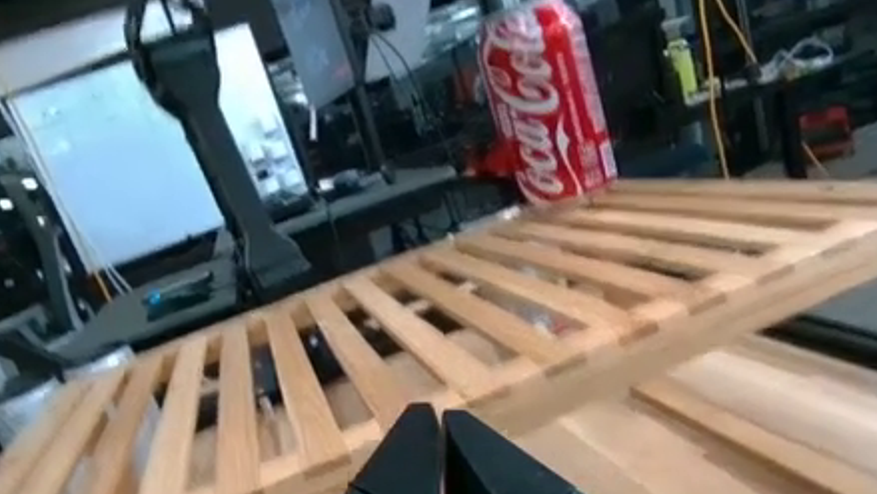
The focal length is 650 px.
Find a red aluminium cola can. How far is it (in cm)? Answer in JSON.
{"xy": [576, 163], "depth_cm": 38.4}
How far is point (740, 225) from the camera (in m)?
0.266
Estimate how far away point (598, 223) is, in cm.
33.5
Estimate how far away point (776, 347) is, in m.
0.499
